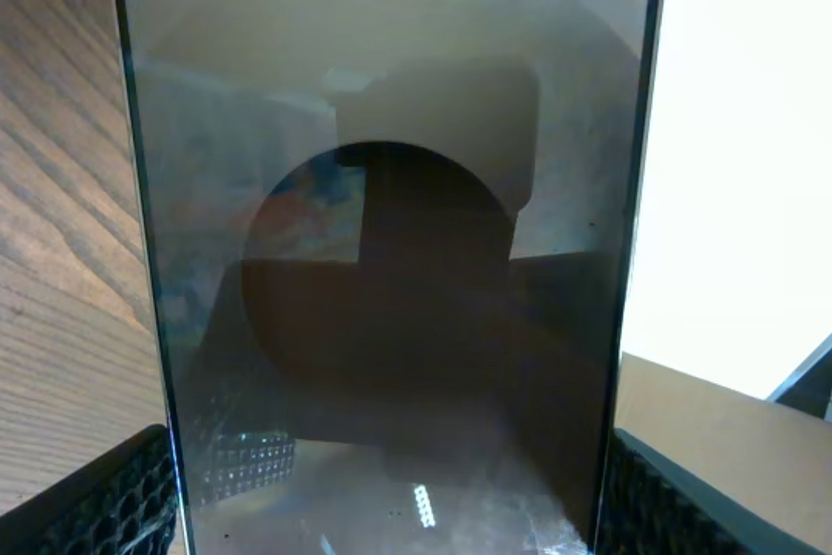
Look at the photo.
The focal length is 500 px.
fingertips → the phone at x=388, y=146 (meters): 0.057
